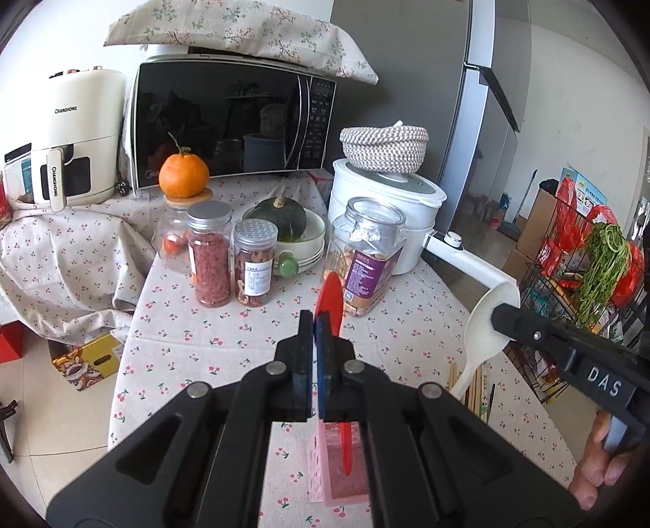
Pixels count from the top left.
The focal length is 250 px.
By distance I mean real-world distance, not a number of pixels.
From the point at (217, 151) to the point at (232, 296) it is 28.8 cm.
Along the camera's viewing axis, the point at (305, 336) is 10.1 cm out.
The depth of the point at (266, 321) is 34.2 cm.
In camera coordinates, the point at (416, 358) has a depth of 32.3 cm.
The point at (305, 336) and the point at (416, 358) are 29.5 cm apart.
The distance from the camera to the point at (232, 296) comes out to 36.8 cm.
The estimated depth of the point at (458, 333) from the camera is 37.2 cm.
